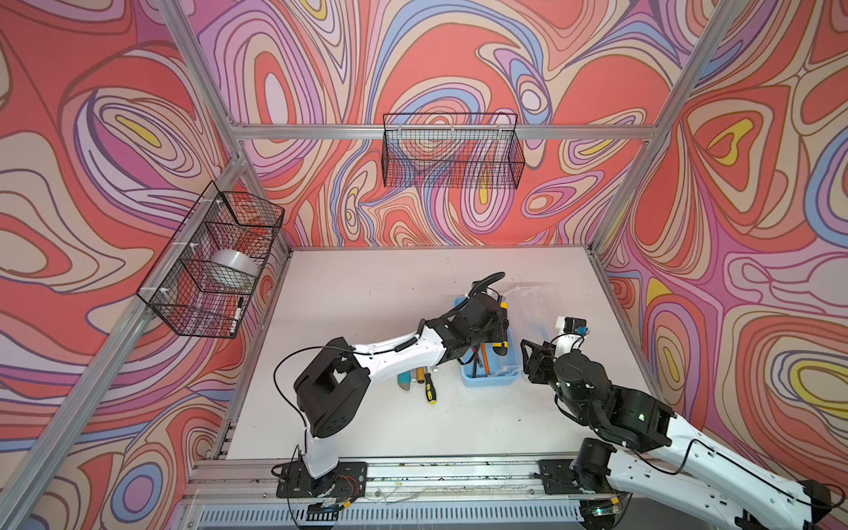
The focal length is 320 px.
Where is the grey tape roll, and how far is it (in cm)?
(234, 270), 71.2 cm
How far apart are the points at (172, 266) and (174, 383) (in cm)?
26.8
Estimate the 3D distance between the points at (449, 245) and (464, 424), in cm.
67.3
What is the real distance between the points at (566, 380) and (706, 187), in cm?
65.1
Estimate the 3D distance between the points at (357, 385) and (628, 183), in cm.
106.0
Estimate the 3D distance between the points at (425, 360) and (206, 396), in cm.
61.8
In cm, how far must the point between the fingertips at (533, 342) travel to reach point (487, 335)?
10.2
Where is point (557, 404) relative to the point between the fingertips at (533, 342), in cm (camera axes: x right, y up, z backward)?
1.0, -9.6, 11.0
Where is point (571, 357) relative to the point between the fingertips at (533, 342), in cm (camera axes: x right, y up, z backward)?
0.1, 1.3, 18.8
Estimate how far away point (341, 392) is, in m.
0.462
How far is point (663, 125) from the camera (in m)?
0.901
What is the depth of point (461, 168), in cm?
104.1
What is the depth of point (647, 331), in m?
0.991
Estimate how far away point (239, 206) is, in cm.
97.9
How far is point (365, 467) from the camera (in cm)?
75.9
